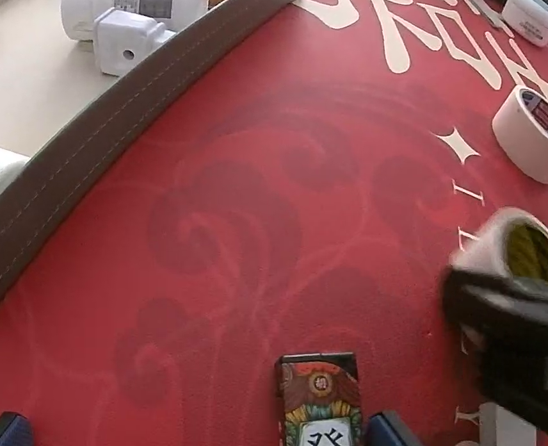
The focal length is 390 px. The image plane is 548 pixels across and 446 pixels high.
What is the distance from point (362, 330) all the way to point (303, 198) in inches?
2.13

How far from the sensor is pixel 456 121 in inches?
8.02

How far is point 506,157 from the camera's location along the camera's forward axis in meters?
0.20

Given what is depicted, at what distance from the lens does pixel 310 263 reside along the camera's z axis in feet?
0.45

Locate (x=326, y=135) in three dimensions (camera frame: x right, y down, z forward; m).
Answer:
(0.024, -0.039, 0.173)

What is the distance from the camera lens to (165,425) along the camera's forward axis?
99 mm

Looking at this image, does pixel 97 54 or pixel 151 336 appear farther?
pixel 97 54

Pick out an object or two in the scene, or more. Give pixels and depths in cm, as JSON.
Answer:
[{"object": "curved grey tray", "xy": [104, 122], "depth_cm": 12.4}]

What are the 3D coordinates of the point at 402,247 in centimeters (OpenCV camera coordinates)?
(5.0, 0.8, 14.8)

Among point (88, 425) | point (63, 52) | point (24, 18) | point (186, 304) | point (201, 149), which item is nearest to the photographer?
point (88, 425)

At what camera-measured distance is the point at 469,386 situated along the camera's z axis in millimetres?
123

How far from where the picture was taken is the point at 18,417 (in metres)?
0.08

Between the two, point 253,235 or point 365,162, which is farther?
point 365,162

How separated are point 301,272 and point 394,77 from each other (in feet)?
0.47

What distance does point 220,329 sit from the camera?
0.12m

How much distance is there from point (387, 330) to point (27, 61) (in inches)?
8.62

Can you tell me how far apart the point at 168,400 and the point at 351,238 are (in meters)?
0.09

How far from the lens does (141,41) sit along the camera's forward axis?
15.0 cm
